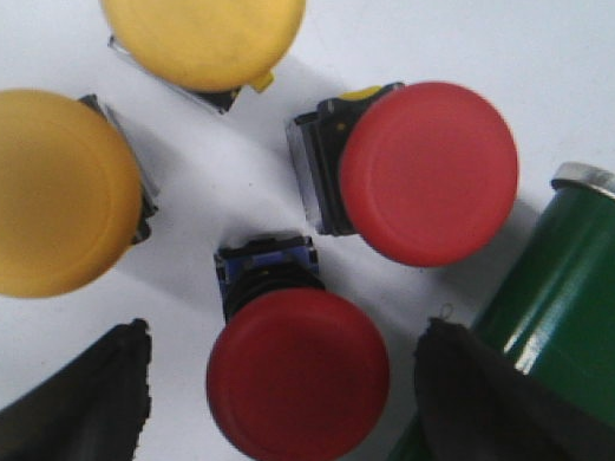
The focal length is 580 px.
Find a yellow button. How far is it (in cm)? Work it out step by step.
Location: (28, 179)
Endpoints: (28, 90), (28, 296)
Span in pixels = 296 − 90 = 206 px
Actual span ≈ 3.7 cm
Depth = focal length × actual span ÷ span in pixels = 580 × 3.7 ÷ 206 = 10.4 cm
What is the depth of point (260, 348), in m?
0.116
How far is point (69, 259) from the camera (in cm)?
10.7
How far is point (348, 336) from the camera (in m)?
0.118
